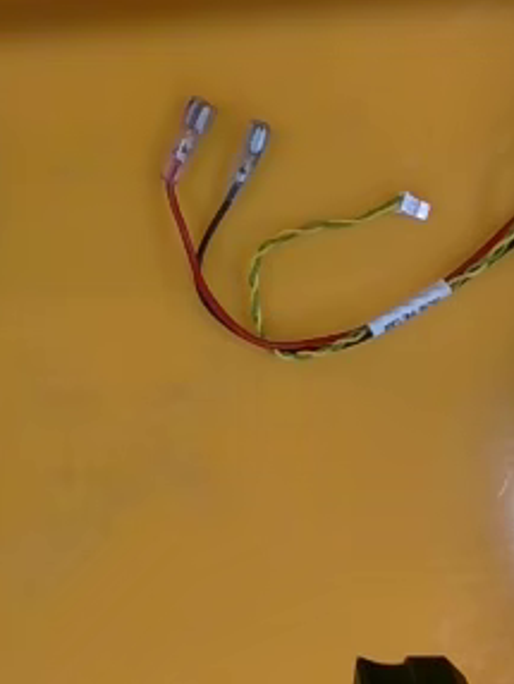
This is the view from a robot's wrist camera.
Can you tell how far the spot at pixel (161,333) is from the camera? Answer: 26.0 cm
Tell me the distance from the viewpoint to the spot at pixel (113,326). Answer: 25.8 cm
Which is more close to camera, the spot at pixel (417,505) or the spot at pixel (63,187)? Answer: the spot at pixel (63,187)
Figure out the depth difference between the spot at pixel (53,620) and the closer spot at pixel (65,187) Answer: 5.7 cm
How far is the spot at pixel (237,321) from me, looking through this camera? Answer: 26.1 cm
